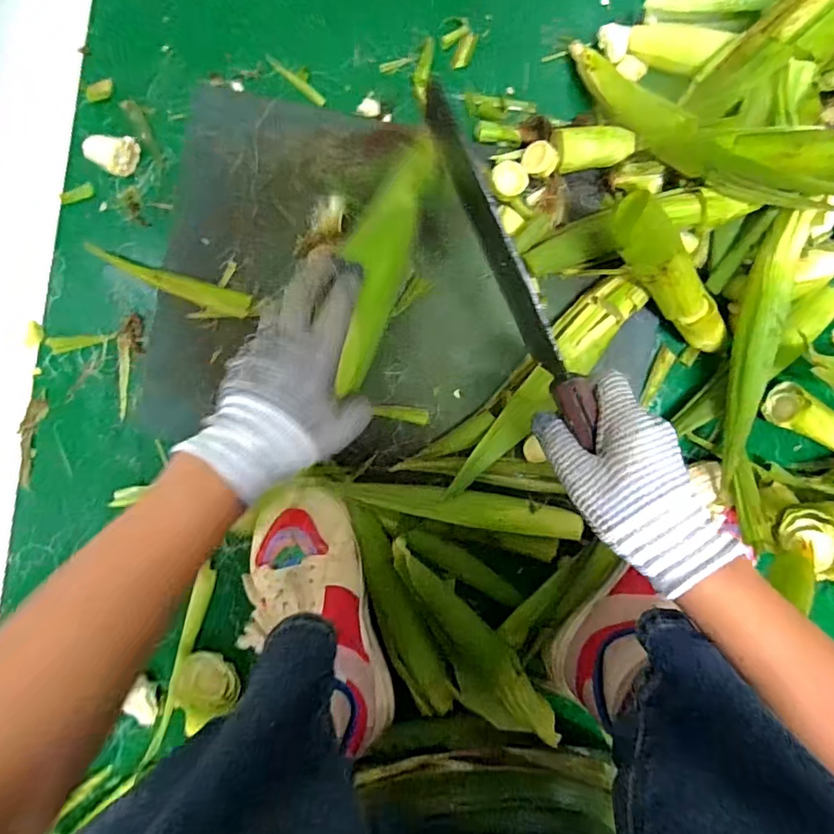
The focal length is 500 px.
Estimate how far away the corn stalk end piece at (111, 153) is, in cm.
43.3
